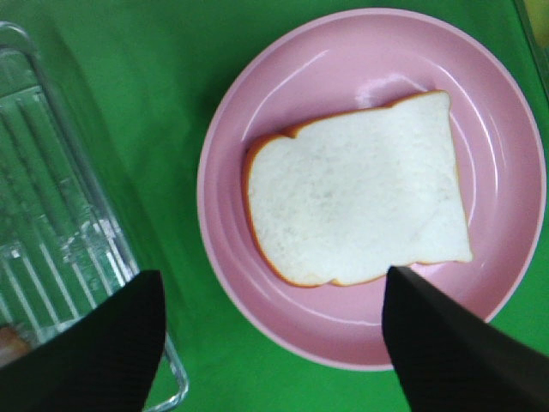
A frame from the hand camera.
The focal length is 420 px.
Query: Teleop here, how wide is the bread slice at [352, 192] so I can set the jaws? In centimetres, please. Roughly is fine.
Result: Roughly 13 cm.
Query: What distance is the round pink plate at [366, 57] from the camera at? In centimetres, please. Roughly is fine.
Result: Roughly 25 cm from the viewpoint.
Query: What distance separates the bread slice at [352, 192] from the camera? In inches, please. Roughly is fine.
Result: It's about 10 in away.
